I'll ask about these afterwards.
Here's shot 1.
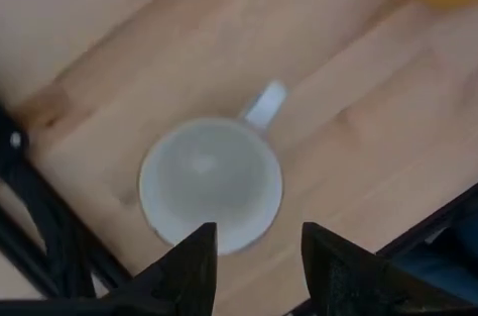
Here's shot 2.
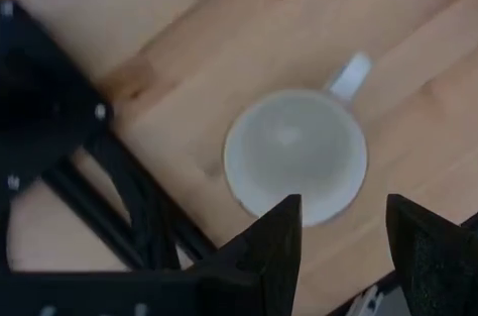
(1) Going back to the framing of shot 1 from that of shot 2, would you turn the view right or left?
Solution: right
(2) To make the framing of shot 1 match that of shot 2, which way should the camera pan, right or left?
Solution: left
